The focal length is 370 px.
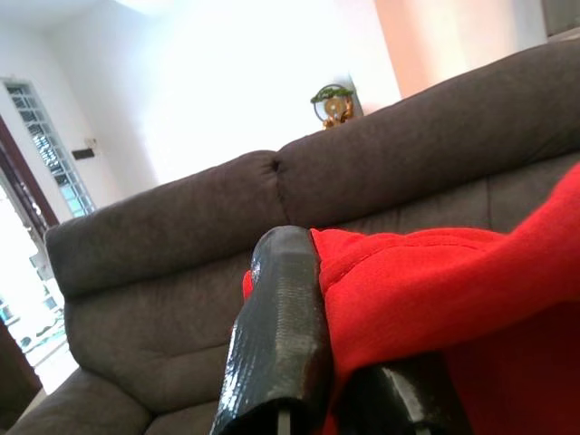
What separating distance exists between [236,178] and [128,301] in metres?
0.418

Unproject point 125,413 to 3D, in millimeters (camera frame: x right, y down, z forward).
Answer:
(-398, 461, 862)

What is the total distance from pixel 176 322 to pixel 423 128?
706 millimetres

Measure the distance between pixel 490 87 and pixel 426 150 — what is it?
171 mm

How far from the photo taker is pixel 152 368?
88.4cm

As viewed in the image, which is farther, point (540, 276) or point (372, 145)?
point (372, 145)

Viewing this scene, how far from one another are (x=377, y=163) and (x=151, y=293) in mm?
621

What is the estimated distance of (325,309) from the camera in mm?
61

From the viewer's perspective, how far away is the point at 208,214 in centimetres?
85.0

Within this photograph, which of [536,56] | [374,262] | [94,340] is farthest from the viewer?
[94,340]

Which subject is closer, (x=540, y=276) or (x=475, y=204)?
(x=540, y=276)

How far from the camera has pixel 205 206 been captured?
0.851 m

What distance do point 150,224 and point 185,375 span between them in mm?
367

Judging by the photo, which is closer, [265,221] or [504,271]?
[504,271]

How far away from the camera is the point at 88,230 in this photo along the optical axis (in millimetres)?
920

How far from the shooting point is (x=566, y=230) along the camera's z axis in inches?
2.95

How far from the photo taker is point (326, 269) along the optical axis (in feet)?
0.222

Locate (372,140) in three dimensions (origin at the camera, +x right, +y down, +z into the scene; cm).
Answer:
(16.3, -16.2, 76.4)

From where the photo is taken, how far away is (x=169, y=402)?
875 millimetres

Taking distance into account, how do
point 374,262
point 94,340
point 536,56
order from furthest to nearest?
point 94,340
point 536,56
point 374,262

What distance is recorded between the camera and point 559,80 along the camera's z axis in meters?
0.693

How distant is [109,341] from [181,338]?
0.639 feet

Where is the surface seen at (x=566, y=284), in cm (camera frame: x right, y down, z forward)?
(5.4, 1.3, 7.3)
